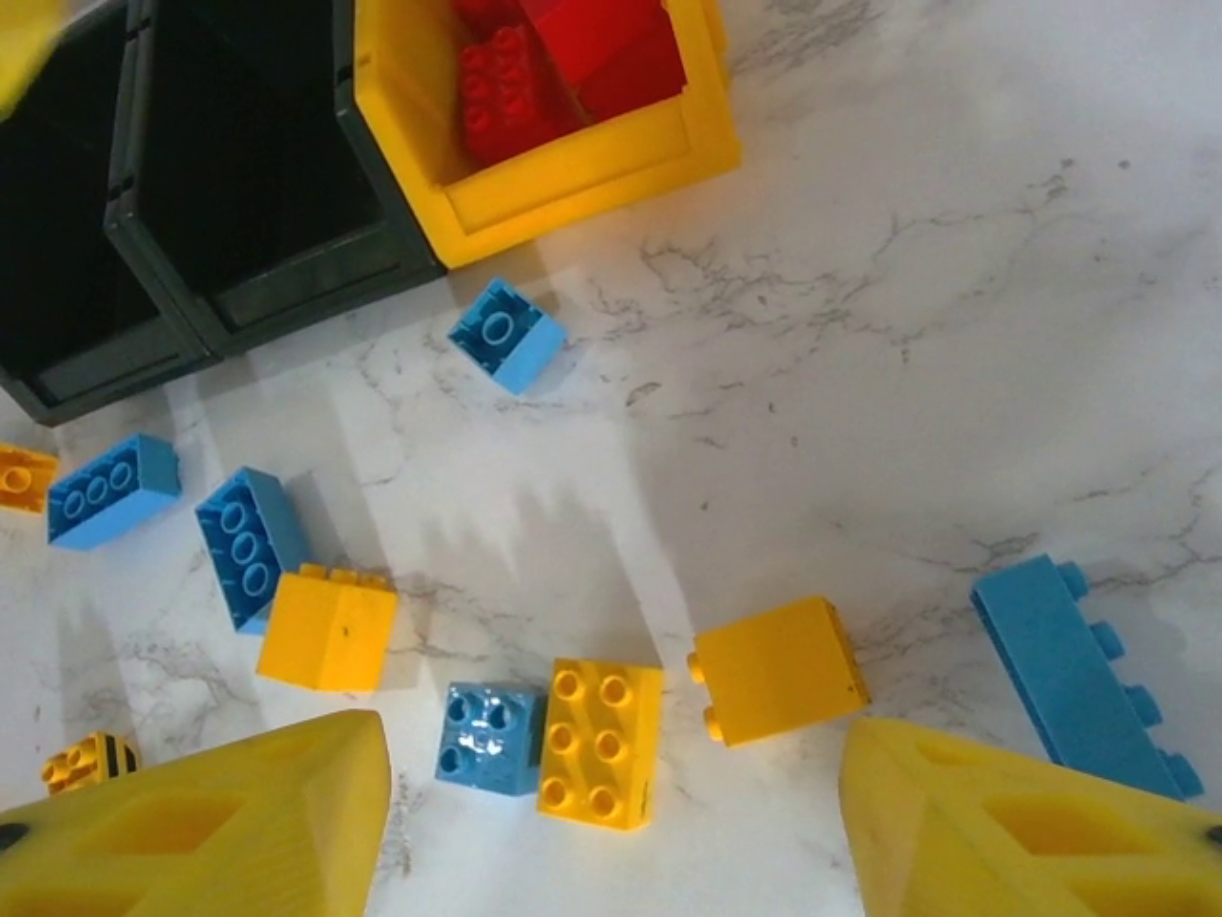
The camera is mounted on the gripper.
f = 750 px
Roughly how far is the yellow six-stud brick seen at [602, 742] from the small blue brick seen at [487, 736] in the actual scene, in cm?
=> Around 4.1 centimetres
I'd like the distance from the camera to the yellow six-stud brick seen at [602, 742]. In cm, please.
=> Around 22.8 centimetres
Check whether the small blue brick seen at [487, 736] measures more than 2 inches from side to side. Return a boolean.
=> False
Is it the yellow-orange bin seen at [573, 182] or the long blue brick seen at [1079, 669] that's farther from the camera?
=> The yellow-orange bin
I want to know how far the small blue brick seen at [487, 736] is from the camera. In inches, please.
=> Around 9.6 inches
